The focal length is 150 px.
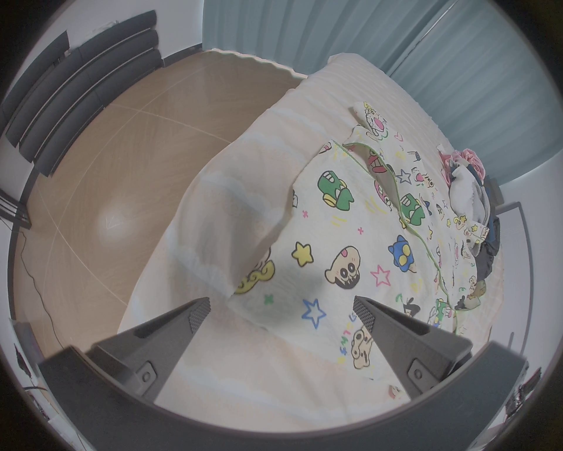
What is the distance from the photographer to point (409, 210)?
18.5 cm

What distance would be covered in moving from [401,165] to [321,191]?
0.18 m

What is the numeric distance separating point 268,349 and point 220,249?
0.289 feet

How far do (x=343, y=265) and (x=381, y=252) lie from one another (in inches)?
2.28

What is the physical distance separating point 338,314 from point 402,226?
152 mm

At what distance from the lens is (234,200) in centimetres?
13.7

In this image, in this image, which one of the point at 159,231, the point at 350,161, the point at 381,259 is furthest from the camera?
the point at 159,231

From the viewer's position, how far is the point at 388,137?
20.9cm

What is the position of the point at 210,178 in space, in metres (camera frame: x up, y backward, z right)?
(0.048, -0.143, -0.072)

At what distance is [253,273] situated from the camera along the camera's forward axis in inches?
4.55

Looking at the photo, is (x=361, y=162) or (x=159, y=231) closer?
(x=361, y=162)

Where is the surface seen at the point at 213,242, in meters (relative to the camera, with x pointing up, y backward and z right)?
(-0.015, -0.120, -0.056)

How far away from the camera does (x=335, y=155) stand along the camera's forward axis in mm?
184

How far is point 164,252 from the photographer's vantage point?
0.369ft

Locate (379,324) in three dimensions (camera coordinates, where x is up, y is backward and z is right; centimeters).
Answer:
(-5.2, -6.2, 5.2)

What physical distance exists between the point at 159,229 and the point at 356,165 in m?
0.64

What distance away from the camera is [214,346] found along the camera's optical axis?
88mm

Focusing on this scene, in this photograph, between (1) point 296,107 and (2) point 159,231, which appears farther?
(2) point 159,231

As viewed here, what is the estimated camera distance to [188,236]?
0.12 m

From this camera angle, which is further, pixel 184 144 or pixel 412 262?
pixel 184 144

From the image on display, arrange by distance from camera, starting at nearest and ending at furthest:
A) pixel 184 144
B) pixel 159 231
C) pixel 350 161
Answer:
pixel 350 161 < pixel 159 231 < pixel 184 144

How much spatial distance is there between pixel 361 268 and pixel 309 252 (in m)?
0.06

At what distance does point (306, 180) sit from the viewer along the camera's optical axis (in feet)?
0.52
